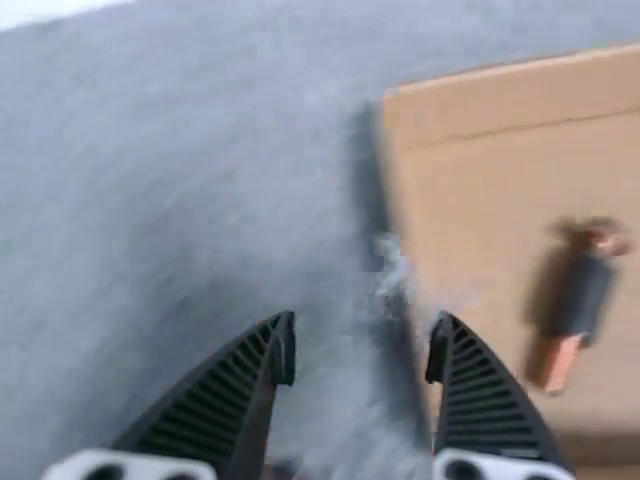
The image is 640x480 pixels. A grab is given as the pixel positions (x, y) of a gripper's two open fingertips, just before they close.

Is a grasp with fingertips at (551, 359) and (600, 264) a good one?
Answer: No

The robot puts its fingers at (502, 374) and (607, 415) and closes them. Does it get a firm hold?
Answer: No

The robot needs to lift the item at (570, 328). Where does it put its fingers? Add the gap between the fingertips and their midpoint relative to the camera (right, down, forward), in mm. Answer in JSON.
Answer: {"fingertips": [[526, 290], [630, 325]], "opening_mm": 39, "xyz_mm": [97, 27, 180]}

